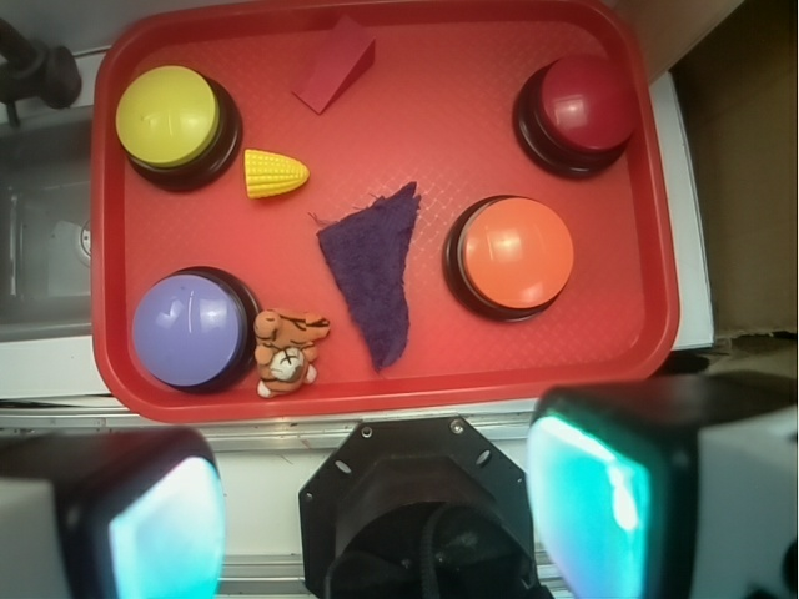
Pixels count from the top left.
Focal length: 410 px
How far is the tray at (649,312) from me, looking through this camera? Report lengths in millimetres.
Depth: 293 millimetres.
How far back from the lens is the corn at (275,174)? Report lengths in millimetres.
Roughly 267 millimetres.
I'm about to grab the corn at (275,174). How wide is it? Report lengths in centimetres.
Close to 2.7 centimetres.
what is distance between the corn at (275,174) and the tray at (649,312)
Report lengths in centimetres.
About 28.2 centimetres apart.
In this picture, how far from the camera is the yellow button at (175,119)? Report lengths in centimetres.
25.8 centimetres or so.
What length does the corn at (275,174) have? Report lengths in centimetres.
Maybe 4.1 centimetres.
